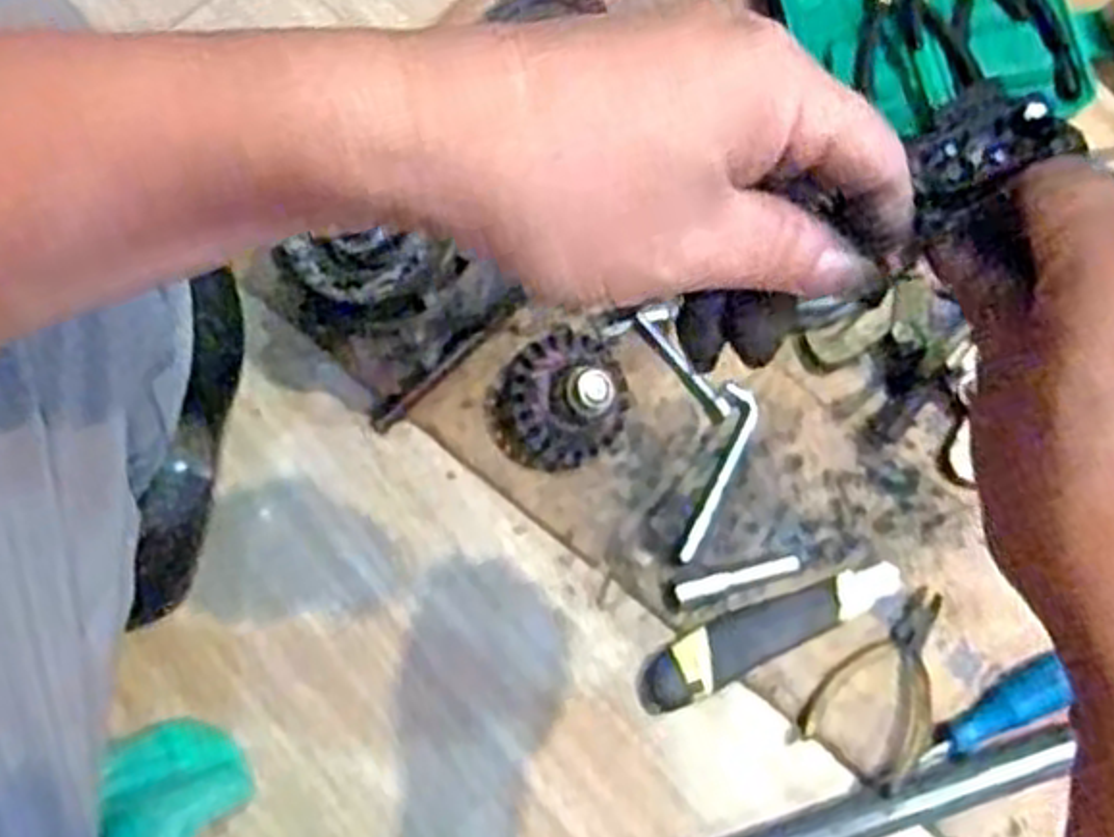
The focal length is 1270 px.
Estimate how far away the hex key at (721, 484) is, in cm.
81.6
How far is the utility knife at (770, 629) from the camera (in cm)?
77.0
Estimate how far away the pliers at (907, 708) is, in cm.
76.7
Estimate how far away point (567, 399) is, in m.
0.78
